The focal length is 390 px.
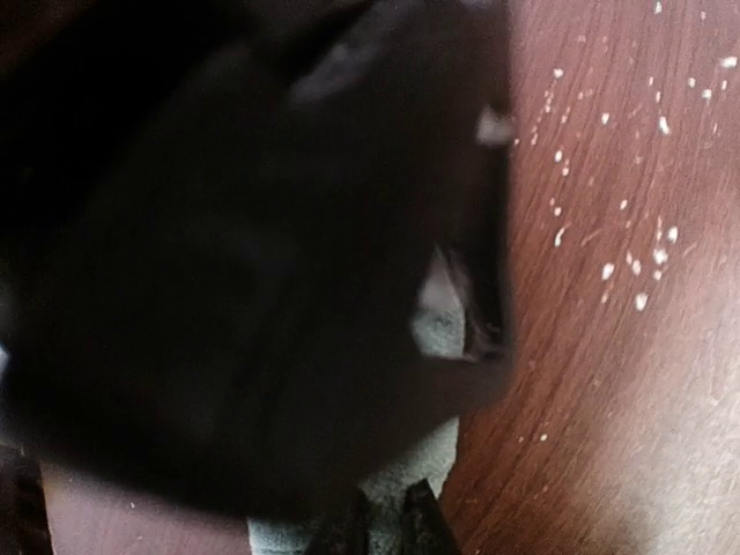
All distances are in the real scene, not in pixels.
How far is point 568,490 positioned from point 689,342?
0.172 ft

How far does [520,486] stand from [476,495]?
0.044ft

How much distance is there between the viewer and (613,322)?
9.5 cm

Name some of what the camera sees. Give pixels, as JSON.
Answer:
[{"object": "mint towel", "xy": [430, 458]}]

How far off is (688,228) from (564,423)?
68mm

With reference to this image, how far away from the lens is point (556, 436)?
3.72 inches

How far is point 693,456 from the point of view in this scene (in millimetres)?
73

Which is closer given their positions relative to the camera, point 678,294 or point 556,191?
point 678,294

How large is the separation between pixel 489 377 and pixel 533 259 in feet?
0.12

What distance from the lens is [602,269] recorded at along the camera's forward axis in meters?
0.10

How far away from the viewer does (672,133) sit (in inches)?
3.78

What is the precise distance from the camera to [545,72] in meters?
0.13

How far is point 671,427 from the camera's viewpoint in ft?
0.26

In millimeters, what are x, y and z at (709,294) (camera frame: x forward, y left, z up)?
(82, -92, -1)

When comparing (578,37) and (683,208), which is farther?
(578,37)

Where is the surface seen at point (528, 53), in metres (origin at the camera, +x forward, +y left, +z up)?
(0.132, -0.061, 0.096)

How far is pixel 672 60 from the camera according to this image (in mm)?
99
